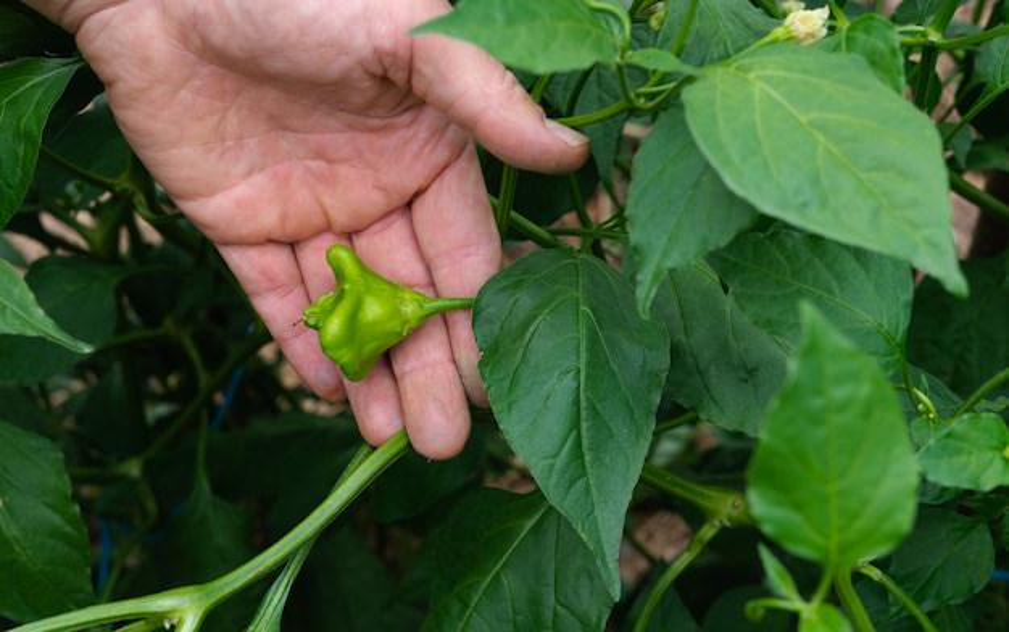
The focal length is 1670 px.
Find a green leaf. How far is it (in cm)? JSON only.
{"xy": [574, 386], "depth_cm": 51.8}
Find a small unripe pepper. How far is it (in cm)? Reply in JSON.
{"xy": [366, 313], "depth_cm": 56.5}
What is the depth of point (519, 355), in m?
0.522
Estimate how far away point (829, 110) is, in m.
0.447
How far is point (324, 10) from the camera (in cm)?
56.7
